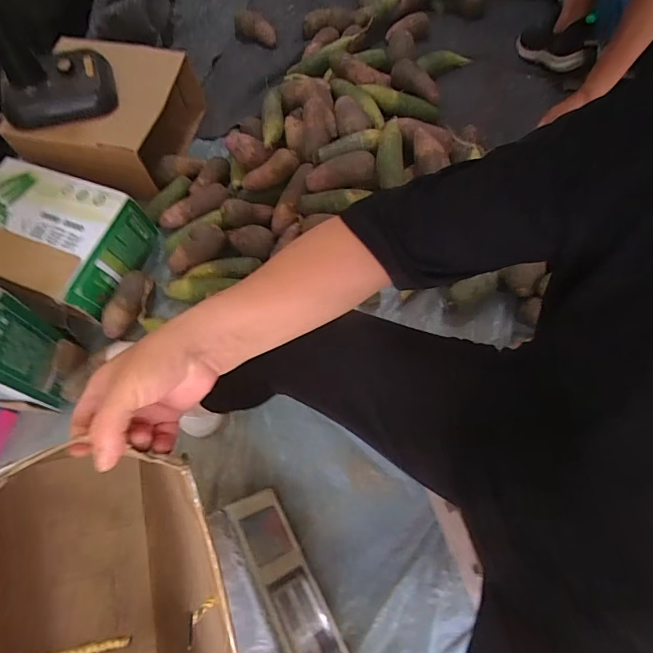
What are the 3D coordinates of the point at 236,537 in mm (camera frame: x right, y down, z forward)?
(-140, 327, 660)

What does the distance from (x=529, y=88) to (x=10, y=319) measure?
1.385m

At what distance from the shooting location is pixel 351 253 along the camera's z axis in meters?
0.347

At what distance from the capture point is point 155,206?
107.6 centimetres

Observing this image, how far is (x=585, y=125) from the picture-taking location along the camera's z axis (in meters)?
0.898

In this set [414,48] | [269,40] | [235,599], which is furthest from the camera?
[269,40]

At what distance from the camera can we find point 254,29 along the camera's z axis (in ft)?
4.432

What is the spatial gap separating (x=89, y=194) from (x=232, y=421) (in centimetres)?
57.7

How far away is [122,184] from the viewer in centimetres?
108.0

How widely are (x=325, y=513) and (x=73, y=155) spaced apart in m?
0.969

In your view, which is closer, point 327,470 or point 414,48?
point 327,470

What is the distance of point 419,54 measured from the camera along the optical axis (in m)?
1.215

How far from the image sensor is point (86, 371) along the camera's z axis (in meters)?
0.847

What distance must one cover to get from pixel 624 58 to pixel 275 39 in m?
1.024

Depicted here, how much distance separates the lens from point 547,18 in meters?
1.283

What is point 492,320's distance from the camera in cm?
92.0

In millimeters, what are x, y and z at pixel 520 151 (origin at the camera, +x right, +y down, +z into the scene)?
(430, -390, 935)

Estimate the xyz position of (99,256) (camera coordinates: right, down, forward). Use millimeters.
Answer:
(-472, -146, 876)

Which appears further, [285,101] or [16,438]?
[285,101]

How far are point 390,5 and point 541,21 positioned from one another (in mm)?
460

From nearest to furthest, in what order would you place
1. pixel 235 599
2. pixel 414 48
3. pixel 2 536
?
1. pixel 2 536
2. pixel 235 599
3. pixel 414 48

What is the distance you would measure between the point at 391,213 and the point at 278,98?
0.499 metres

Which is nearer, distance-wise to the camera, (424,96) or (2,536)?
(2,536)
